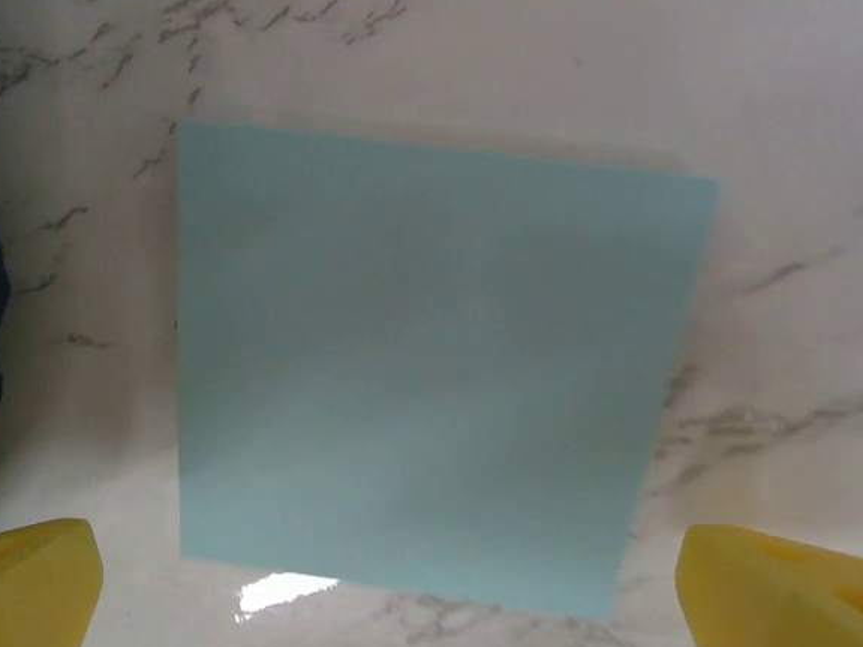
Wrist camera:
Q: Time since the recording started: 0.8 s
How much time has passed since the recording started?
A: 0.8 seconds have passed since the recording started.
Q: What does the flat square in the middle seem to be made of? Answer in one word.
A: Paper
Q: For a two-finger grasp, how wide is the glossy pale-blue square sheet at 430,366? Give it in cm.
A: 8
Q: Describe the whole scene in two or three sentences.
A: A flat, pale blue-green square lies on a white surface with grey marble-like veins. Two yellow gripper fingers show at the lower left and lower right corners, and a bright reflection shines near the bottom edge of the square. Something dark blue is just visible at the left edge.
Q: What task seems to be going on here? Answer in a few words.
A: Possibly picking up a flat square
